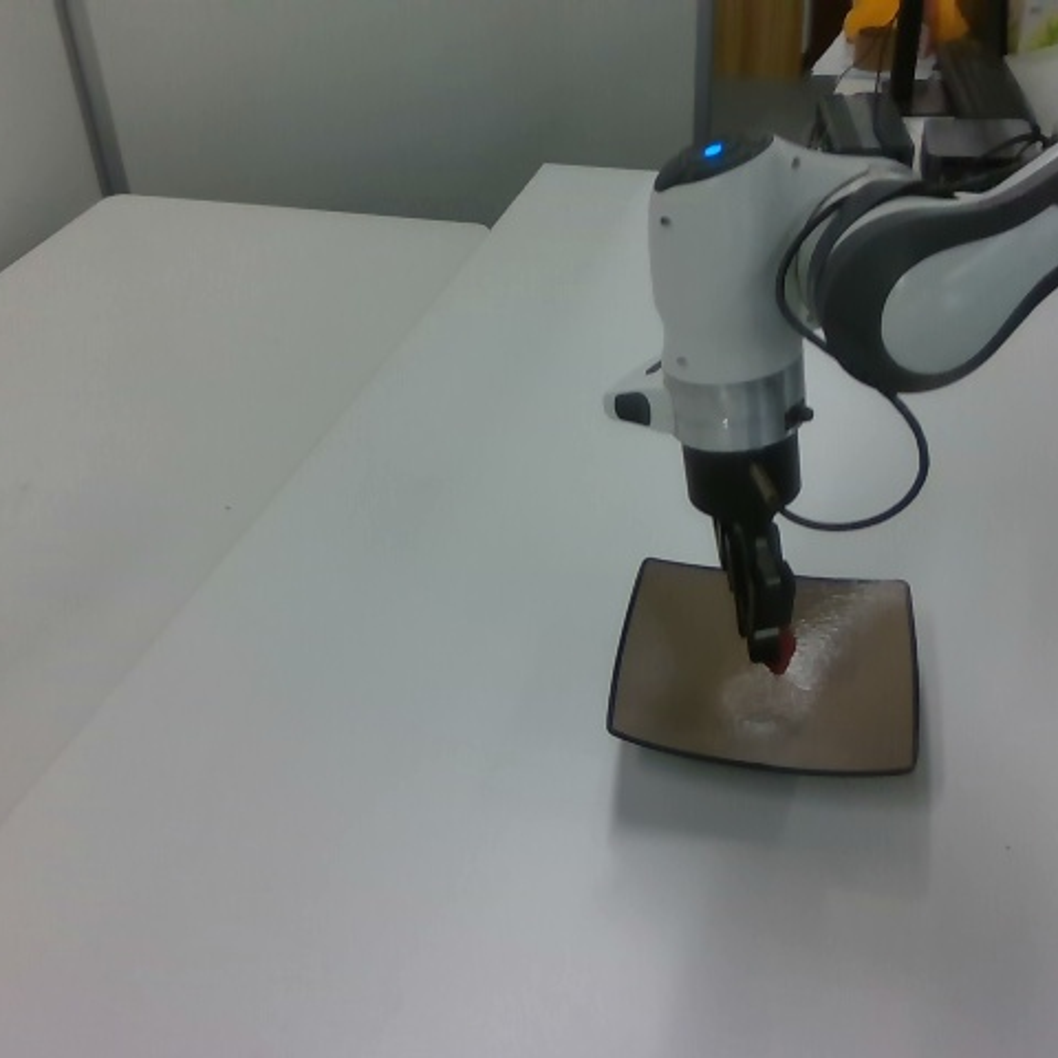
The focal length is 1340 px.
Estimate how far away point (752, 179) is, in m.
0.762
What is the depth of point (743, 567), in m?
0.905
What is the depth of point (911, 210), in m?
0.729
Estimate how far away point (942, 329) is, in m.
0.710
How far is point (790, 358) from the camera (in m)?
0.821
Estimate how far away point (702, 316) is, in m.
0.798
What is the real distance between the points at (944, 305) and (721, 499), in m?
0.211
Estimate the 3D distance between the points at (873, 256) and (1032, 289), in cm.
8.9
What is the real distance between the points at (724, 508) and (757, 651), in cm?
12.8
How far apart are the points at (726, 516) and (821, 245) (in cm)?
19.1
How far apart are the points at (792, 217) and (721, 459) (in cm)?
15.8
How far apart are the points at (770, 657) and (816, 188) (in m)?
0.329
